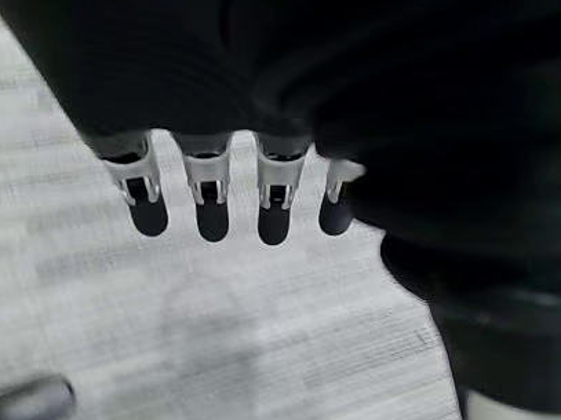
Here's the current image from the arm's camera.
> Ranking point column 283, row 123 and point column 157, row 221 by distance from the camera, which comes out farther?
Point column 157, row 221
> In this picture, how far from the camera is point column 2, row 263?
Approx. 53.4 cm
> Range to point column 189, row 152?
Approx. 10.7 cm
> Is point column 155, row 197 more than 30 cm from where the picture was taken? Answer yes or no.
No
